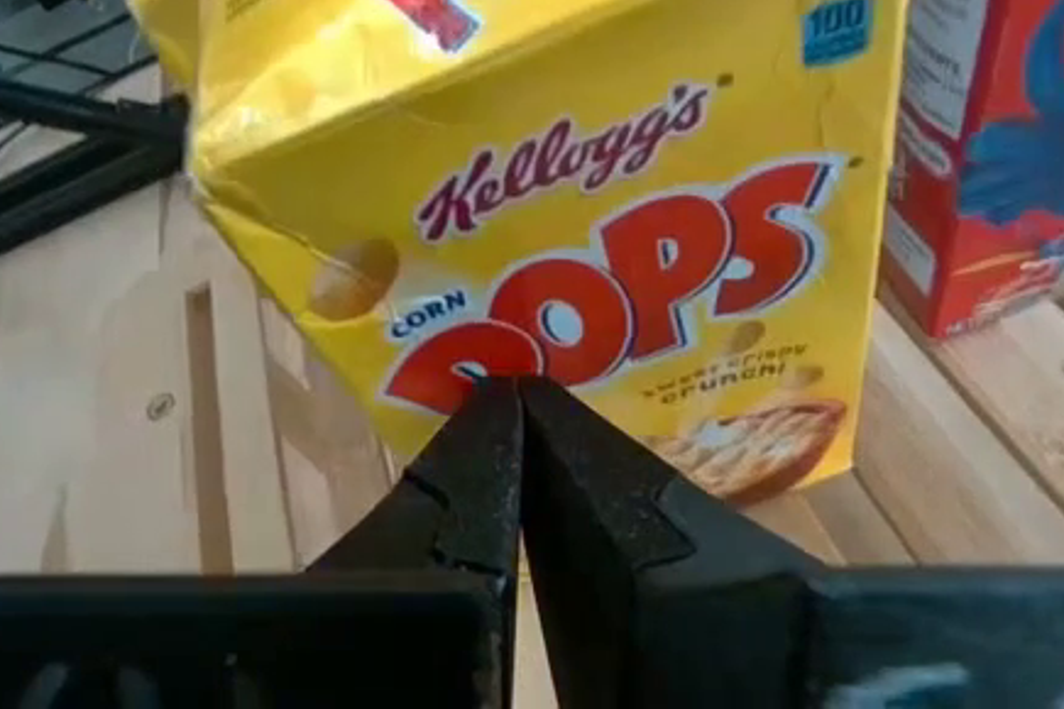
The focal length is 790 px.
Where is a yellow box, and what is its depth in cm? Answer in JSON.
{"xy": [539, 145], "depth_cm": 8.0}
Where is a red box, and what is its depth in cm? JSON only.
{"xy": [1055, 138], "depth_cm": 12.1}
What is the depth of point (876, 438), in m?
0.158
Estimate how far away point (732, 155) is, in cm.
8.6
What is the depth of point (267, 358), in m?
0.228
